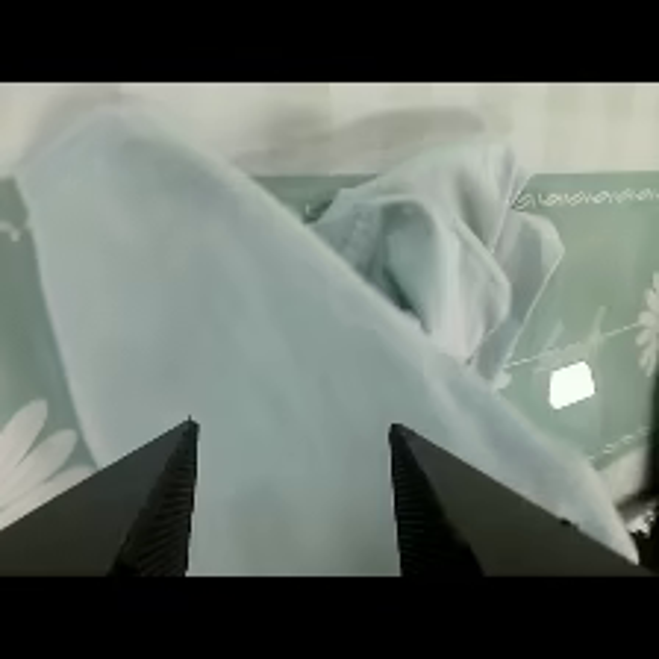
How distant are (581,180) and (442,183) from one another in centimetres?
15.3

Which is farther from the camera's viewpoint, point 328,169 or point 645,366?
point 645,366

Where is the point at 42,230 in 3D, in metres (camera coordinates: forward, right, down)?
(0.273, -0.102, -0.043)

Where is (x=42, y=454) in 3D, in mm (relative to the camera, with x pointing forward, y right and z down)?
(287, -107, 46)

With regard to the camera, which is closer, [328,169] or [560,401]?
[328,169]

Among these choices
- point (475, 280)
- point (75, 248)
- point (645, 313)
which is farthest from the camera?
point (645, 313)

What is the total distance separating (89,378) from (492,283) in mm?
278

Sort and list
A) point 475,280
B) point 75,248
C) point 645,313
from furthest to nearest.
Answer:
point 645,313, point 475,280, point 75,248

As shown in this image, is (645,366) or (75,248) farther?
(645,366)

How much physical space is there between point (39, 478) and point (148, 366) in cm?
6.4

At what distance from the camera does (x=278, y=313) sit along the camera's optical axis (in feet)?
1.163

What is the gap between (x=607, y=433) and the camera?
0.622 m

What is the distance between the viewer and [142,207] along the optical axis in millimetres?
299

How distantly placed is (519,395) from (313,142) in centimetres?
26.3

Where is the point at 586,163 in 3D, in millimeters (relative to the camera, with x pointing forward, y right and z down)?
(515, 204, -130)

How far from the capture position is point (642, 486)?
2.278ft

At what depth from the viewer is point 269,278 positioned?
0.347 m

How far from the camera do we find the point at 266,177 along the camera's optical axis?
338mm

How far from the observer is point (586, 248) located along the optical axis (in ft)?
1.764

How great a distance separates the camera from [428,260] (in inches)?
16.13

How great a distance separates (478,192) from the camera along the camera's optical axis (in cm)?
44.3

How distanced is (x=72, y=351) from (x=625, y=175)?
0.455m

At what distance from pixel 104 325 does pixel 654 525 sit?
0.633 m
